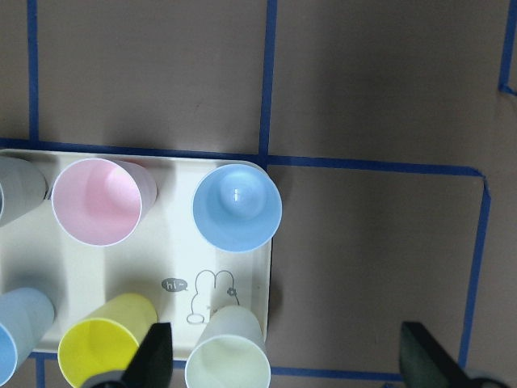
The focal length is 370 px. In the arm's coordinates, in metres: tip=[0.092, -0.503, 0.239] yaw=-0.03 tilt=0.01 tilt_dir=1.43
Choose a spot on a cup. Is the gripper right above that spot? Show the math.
Cup: pixel (102, 197)
Going straight down, the gripper lands at: (273, 225)
Offset right in the image ≈ -0.174 m
Offset up in the image ≈ 0.035 m
Image right, in the arm's axes = (cos(yaw), sin(yaw)) = (cos(-0.03), sin(-0.03)) = (1.000, -0.030)
Image up, in the arm's axes = (-sin(yaw), cos(yaw)) = (0.030, 1.000)
Move = offset right × image right + offset up × image up = -0.174 × (1.000, -0.030) + 0.035 × (0.030, 1.000) = (-0.173, 0.040) m
New position = tip + move = (0.092, -0.503) + (-0.173, 0.040) = (-0.081, -0.463) m
Distance to move = √((-0.173)² + 0.040²) = 0.178 m
Lined up (within 0.02 m)? 0.178 ≥ 0.02, so no
